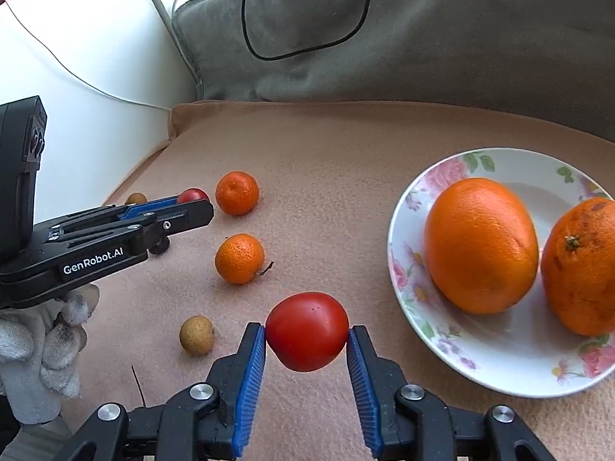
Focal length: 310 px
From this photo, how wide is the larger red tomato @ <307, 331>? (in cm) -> 3.2 cm
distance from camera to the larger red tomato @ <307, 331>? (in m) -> 0.111 m
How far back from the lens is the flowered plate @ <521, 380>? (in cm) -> 11.0 cm
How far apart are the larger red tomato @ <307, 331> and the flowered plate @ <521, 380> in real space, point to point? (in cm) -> 10.5 cm
